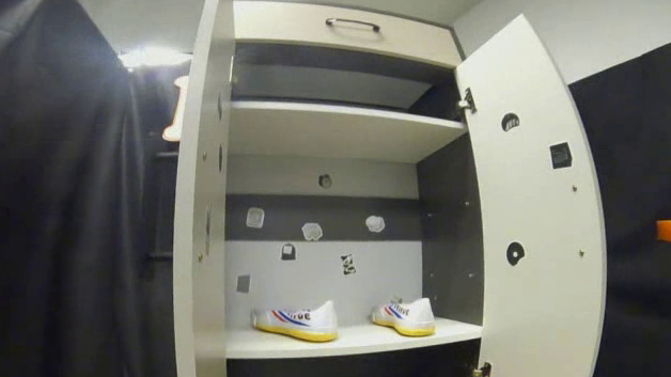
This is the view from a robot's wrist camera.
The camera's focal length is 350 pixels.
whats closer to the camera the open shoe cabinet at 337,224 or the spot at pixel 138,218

open shoe cabinet at 337,224

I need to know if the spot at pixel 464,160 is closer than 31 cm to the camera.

No.

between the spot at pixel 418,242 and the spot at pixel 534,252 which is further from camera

spot at pixel 418,242

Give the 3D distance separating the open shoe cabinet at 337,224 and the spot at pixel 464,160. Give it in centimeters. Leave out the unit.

34.6

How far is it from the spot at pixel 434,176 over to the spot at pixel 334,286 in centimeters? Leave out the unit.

39.3

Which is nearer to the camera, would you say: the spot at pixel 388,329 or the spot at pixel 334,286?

spot at pixel 388,329

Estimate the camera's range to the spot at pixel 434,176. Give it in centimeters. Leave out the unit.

82.8

